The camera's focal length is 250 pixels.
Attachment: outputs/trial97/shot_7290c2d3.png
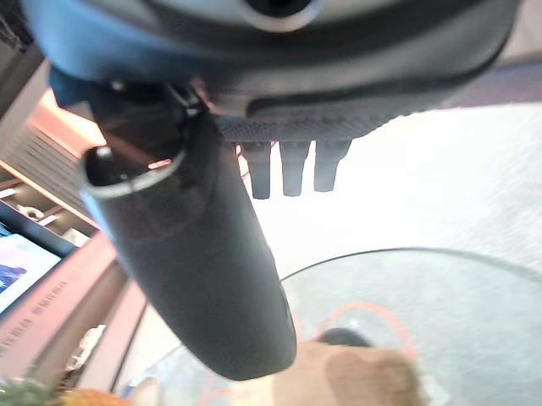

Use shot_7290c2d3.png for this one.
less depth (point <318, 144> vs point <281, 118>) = point <281, 118>
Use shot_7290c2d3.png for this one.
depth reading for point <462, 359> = 6.3 in
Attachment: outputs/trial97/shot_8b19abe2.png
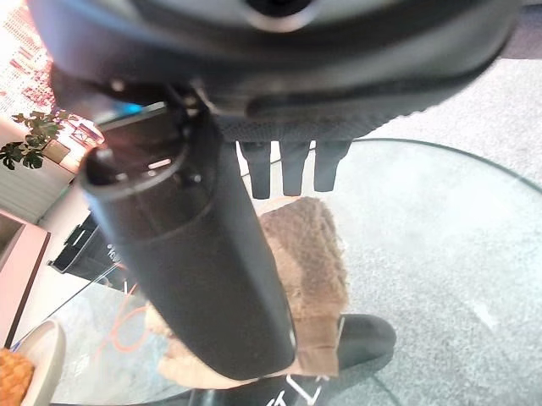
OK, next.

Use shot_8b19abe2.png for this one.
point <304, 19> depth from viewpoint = 1.7 in
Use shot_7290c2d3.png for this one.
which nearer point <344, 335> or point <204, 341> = point <204, 341>
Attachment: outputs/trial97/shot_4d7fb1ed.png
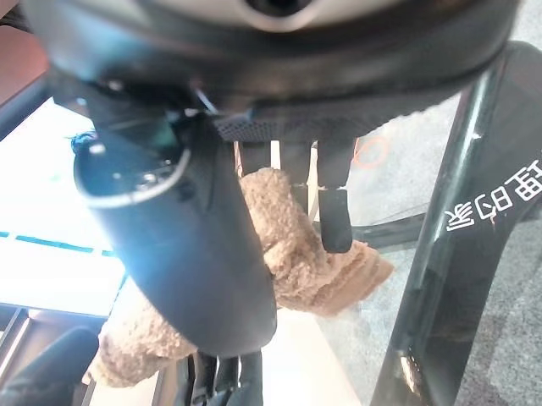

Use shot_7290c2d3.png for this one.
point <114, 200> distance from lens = 2.0 in
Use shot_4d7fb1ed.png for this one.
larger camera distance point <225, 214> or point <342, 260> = point <342, 260>
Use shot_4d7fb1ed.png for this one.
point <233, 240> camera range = 2.6 in
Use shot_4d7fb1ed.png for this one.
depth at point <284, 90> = 2.1 in
